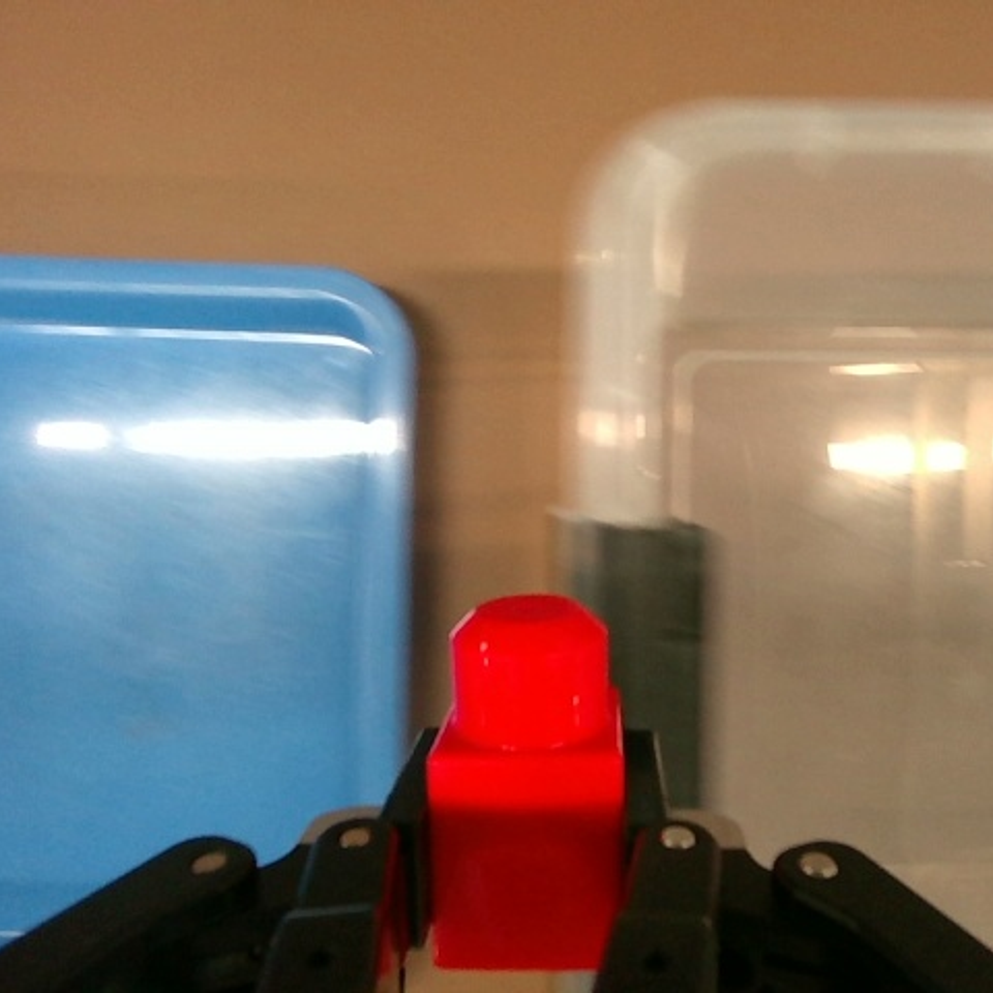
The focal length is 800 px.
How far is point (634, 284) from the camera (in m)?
0.198
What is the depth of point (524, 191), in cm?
35.8
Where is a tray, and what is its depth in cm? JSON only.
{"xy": [125, 619], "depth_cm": 36.5}
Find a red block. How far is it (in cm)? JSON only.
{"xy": [526, 797], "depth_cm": 13.0}
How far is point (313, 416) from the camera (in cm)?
36.1
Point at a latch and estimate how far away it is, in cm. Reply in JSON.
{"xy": [644, 619], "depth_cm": 19.8}
